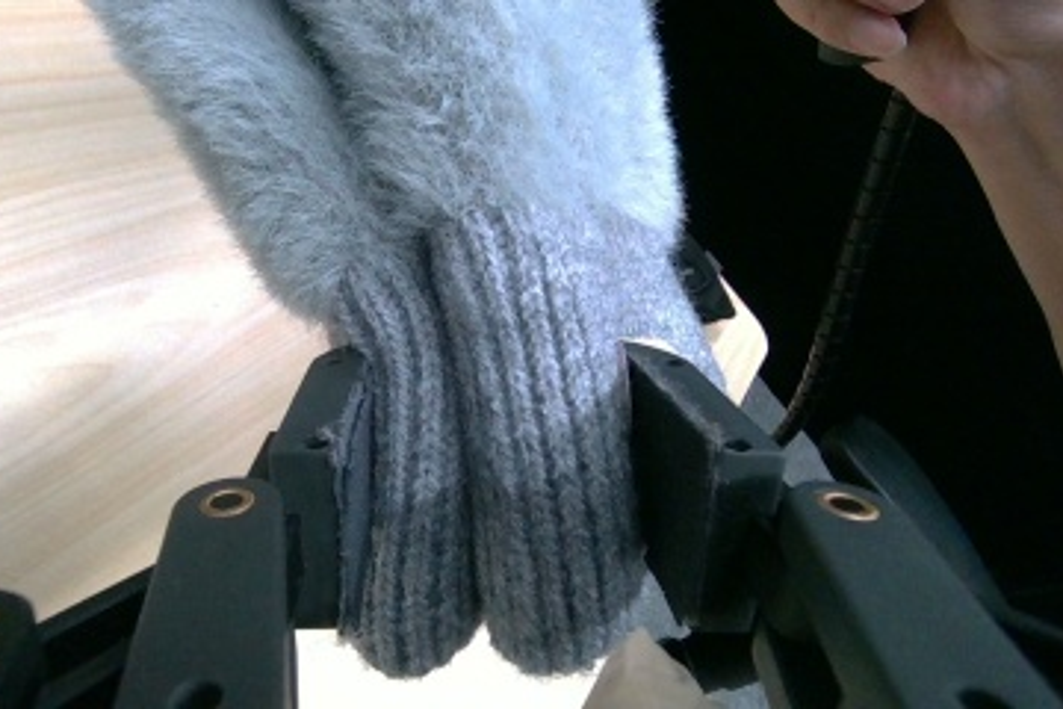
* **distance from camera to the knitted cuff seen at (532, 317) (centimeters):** 8.8
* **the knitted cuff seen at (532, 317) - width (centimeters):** 2.2
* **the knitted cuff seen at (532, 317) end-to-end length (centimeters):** 6.4
